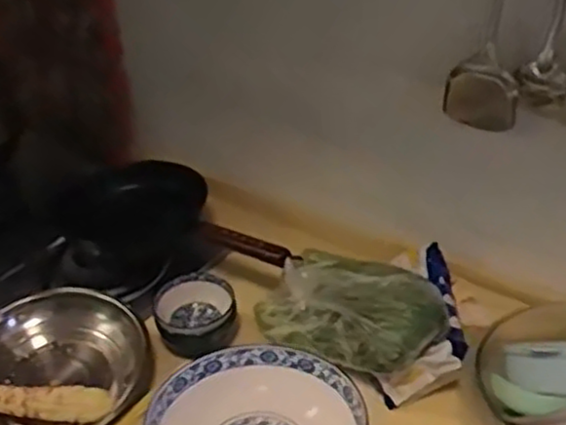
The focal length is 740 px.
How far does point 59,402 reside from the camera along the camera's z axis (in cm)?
94.9

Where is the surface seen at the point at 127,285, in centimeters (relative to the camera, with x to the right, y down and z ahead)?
(-25.2, 11.8, 120.6)

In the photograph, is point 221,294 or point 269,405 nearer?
point 269,405

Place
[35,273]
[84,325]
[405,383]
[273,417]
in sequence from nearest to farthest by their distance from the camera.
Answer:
[273,417]
[405,383]
[84,325]
[35,273]

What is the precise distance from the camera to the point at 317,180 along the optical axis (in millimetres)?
1563

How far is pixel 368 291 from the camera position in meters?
0.940

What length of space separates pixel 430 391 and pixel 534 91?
388 millimetres

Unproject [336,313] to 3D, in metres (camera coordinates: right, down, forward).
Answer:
(0.070, 0.132, 0.968)

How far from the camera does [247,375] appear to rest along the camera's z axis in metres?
0.860

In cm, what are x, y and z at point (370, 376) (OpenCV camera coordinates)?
(11.4, 21.4, 96.1)

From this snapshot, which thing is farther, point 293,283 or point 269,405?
point 293,283

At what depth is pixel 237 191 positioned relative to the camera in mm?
1390

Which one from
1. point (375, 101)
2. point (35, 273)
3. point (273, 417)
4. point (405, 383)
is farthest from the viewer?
point (375, 101)

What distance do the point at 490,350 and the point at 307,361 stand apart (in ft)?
0.691

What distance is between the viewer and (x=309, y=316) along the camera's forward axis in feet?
3.275

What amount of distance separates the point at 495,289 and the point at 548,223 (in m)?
0.133

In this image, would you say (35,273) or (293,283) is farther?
(35,273)

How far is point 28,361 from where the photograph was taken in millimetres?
1045

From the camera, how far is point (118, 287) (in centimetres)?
120.3

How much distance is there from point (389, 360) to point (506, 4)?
1.433 feet

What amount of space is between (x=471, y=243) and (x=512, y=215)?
8.3cm

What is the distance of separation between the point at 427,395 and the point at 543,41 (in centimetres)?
44.6

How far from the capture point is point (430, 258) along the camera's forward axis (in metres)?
1.070
